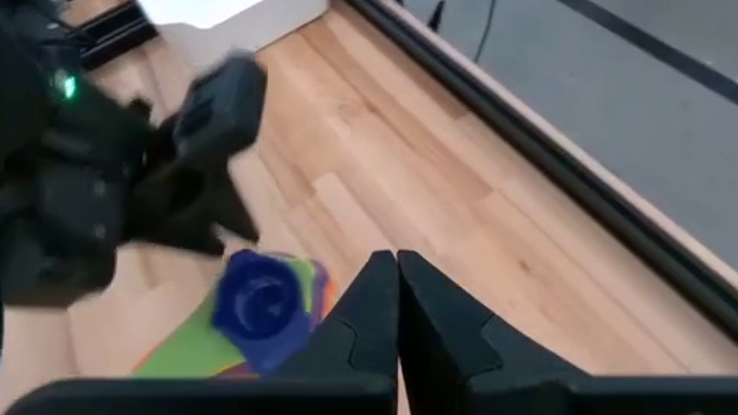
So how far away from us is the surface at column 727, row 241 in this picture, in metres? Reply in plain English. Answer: 1.24 metres.
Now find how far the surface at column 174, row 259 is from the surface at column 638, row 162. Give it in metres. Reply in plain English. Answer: It comes to 1.34 metres.
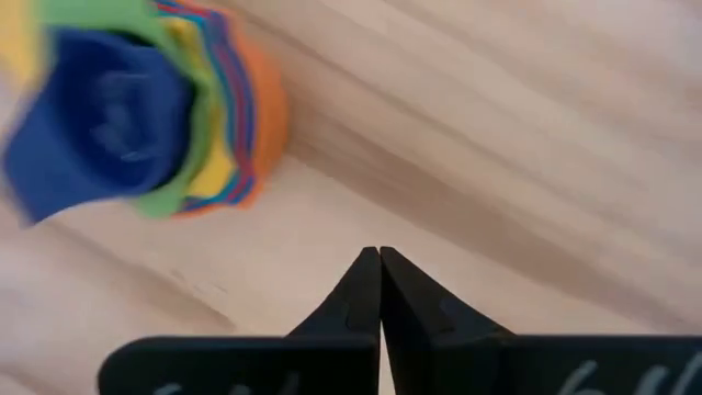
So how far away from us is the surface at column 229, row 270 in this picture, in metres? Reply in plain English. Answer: 0.21 metres.
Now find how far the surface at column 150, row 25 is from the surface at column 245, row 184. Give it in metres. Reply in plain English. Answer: It comes to 0.06 metres.
